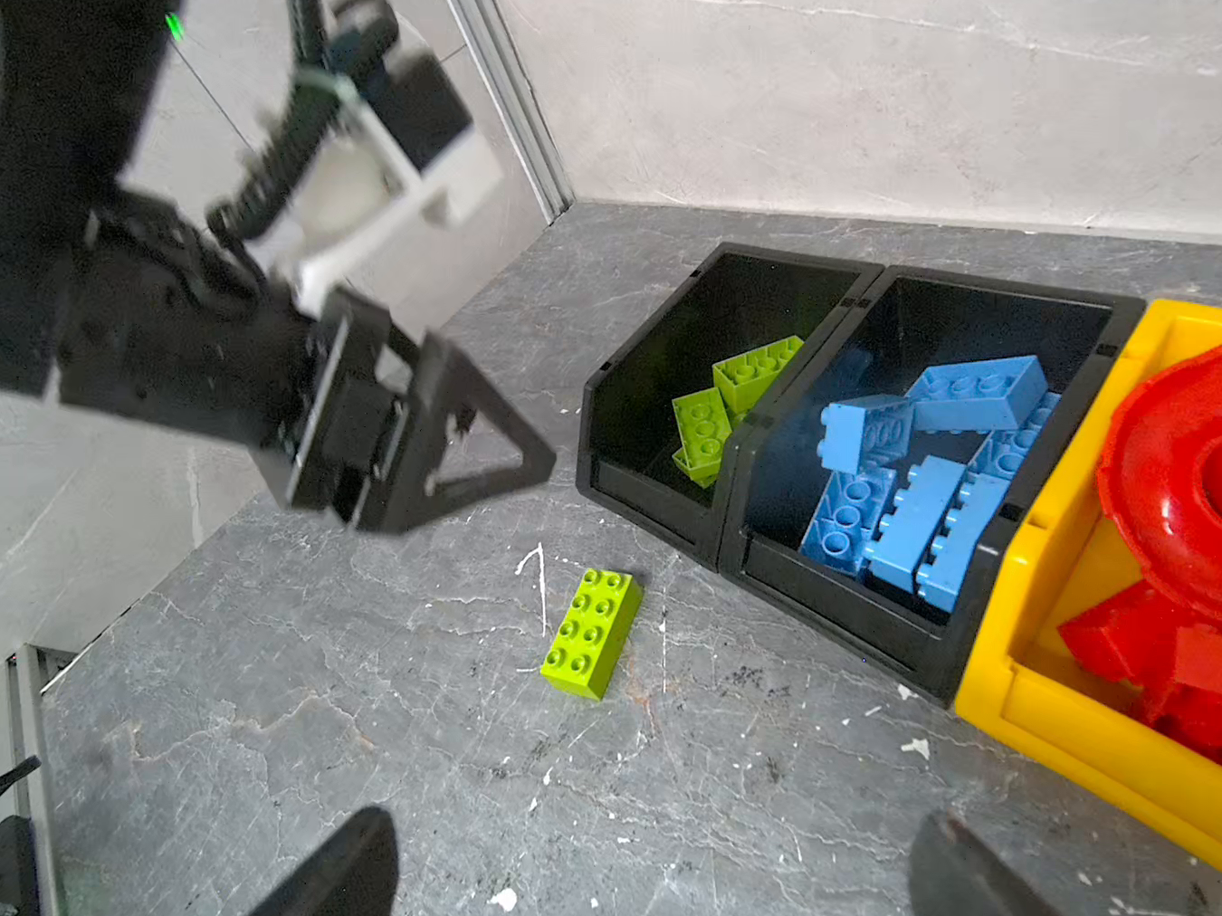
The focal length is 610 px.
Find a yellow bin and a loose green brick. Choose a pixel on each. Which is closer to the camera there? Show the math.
Yellow bin: pixel (1187, 819), depth ≈ 19.0 cm
Loose green brick: pixel (590, 633), depth ≈ 33.2 cm
Depths: 19.0 < 33.2
Answer: yellow bin
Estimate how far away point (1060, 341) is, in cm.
28.8
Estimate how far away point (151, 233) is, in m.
0.178
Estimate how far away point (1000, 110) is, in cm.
42.7
